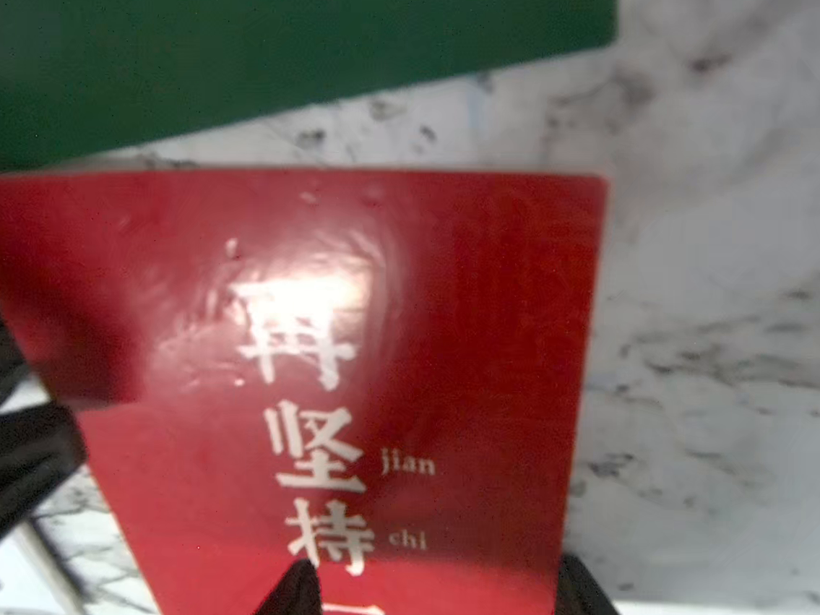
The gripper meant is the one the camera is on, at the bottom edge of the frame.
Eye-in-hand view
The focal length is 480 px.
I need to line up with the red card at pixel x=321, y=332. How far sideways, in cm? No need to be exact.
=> Something like 2 cm to the left.
